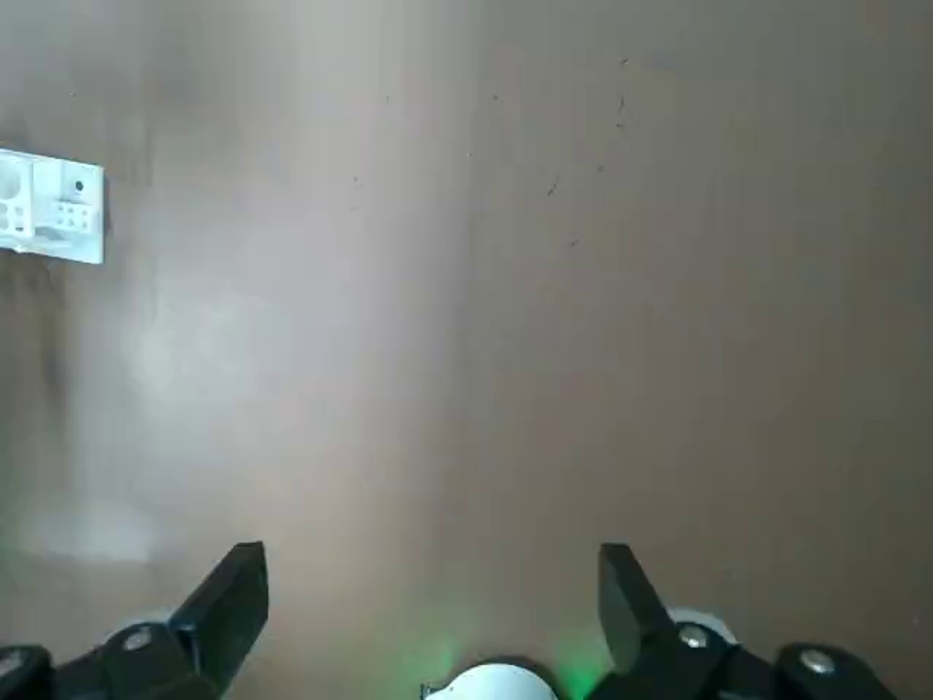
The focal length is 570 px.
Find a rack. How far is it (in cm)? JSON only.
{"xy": [51, 206], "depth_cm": 55.9}
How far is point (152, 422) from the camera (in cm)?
62.3
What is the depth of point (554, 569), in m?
0.639
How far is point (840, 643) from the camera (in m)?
0.641
